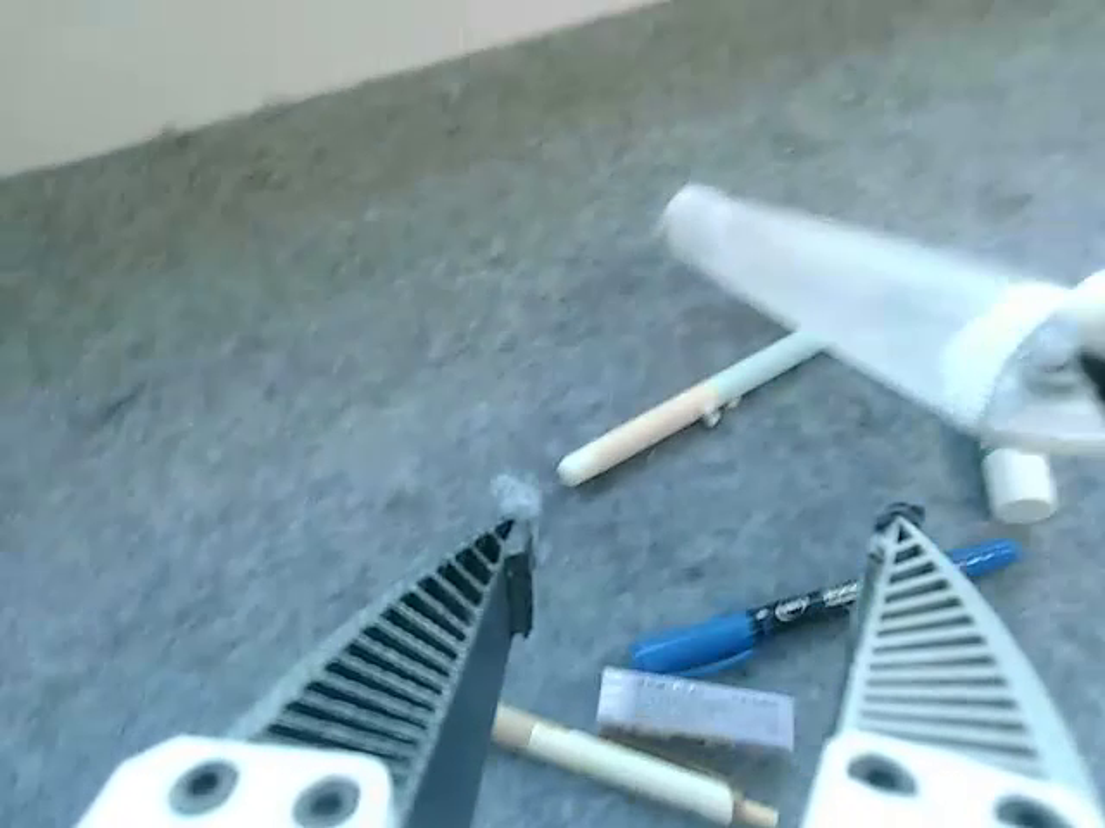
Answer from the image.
<question>What's the straight distance from the cream pen at (622,766) over to the small white block at (694,708)?</question>
<answer>roughly 28 millimeters</answer>
<question>Give an estimate of the overall length of the small white block.</question>
<answer>roughly 58 millimeters</answer>
